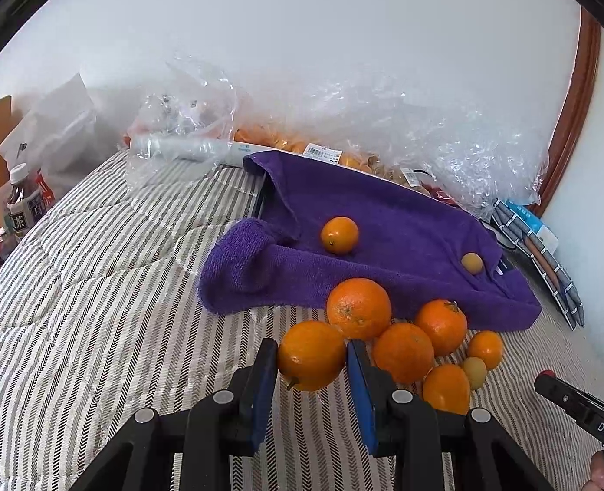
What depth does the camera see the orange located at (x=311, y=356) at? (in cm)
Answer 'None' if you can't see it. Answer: 9.8
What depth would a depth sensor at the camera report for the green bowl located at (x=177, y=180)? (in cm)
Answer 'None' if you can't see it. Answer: None
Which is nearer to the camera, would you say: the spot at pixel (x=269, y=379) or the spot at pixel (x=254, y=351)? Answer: spot at pixel (x=269, y=379)
